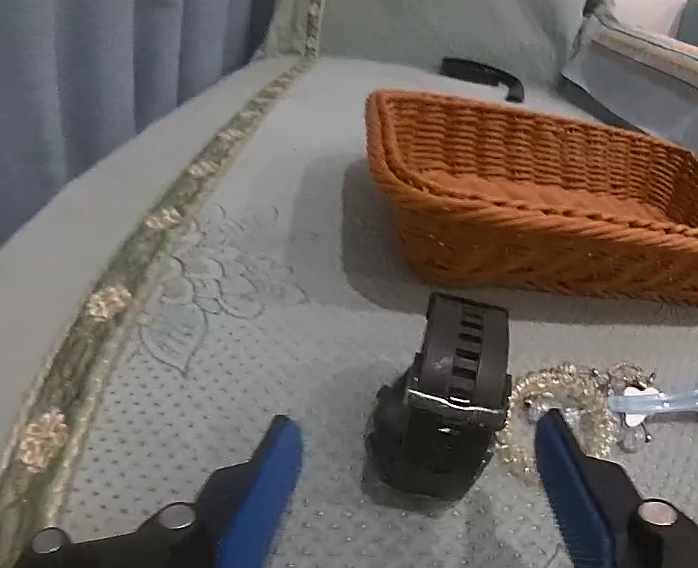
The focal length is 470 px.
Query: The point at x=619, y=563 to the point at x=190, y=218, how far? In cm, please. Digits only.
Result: 28.7
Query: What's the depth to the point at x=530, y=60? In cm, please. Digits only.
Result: 102.4
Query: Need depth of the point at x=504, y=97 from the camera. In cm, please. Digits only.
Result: 78.3
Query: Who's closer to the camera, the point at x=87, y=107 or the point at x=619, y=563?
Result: point at x=619, y=563
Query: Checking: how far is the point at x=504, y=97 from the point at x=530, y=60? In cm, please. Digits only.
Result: 36.3
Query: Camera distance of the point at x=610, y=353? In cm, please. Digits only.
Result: 20.5
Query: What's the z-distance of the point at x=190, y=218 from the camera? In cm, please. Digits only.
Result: 28.9
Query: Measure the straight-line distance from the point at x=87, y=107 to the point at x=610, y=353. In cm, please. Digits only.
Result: 61.5
